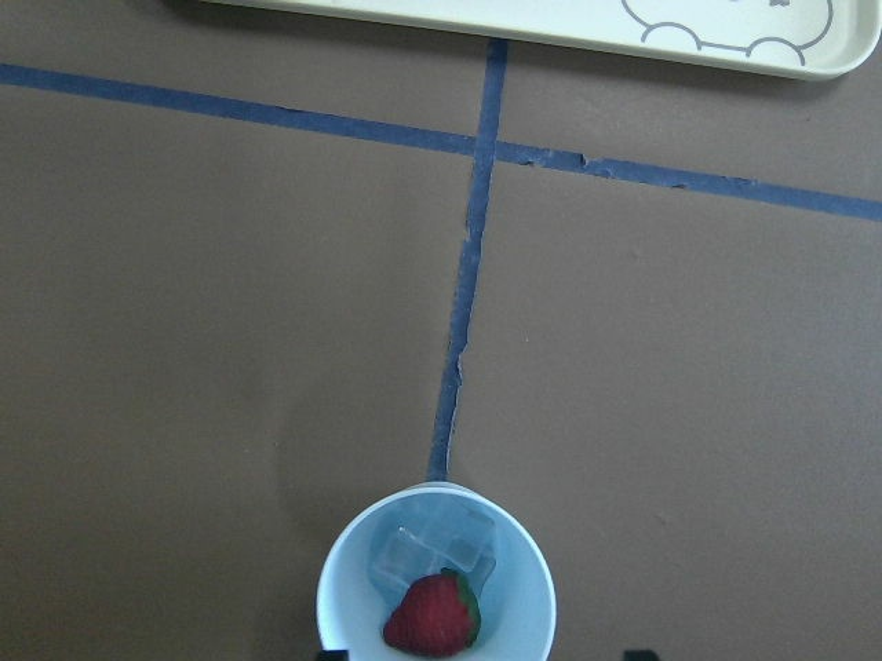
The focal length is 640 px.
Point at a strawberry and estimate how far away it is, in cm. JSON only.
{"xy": [434, 614], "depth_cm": 25.8}
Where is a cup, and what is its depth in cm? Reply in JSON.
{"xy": [336, 594], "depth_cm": 23.4}
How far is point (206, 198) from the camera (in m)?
0.303
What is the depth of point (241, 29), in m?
0.314
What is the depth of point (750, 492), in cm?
30.0
